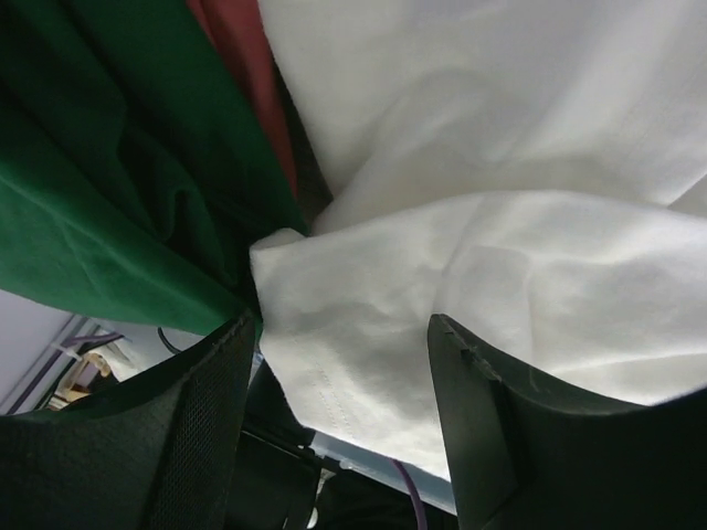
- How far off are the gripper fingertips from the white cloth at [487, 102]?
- 8.1 centimeters.
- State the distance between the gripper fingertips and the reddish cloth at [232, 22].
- 9.6 centimeters.
